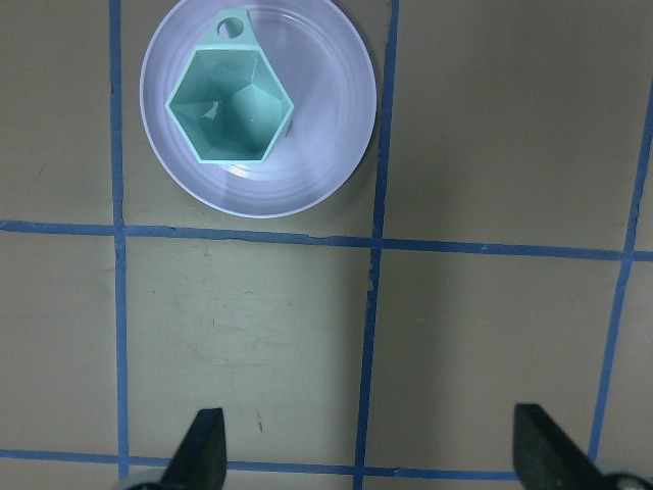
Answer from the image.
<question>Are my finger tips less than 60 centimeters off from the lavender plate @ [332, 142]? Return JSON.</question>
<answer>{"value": true}</answer>
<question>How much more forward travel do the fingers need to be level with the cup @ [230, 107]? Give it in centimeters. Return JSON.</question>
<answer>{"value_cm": 28.2}</answer>
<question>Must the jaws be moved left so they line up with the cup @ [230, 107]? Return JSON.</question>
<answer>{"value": true}</answer>
